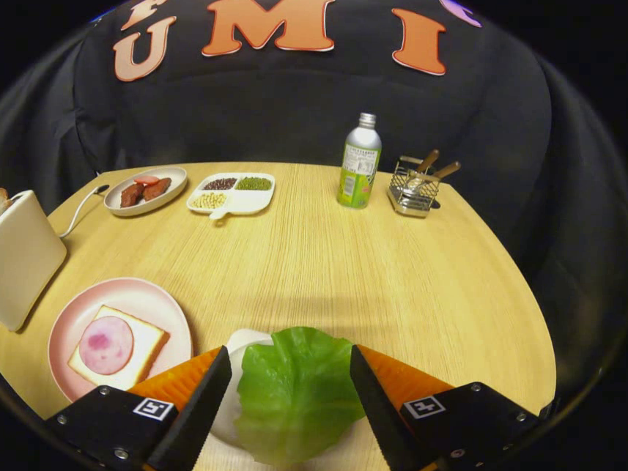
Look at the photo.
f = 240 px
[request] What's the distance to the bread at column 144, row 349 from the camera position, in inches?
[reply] 6.5 in
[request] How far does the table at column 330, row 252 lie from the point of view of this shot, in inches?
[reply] 13.1 in
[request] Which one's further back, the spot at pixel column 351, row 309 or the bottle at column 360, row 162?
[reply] The bottle at column 360, row 162
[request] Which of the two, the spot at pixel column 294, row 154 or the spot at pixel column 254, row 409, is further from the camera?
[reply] The spot at pixel column 294, row 154
